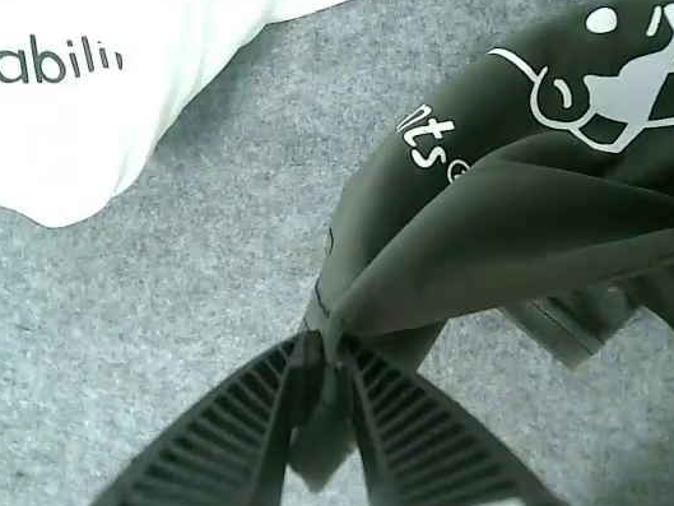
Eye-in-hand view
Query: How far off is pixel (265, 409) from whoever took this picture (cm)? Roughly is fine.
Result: 10 cm
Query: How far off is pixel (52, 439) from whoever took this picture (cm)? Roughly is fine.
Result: 28 cm
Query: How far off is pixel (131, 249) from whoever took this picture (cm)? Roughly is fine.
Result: 25 cm
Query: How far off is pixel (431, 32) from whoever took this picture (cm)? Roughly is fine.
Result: 22 cm
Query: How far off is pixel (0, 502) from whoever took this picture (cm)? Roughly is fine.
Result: 30 cm
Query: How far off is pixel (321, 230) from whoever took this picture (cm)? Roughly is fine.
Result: 24 cm
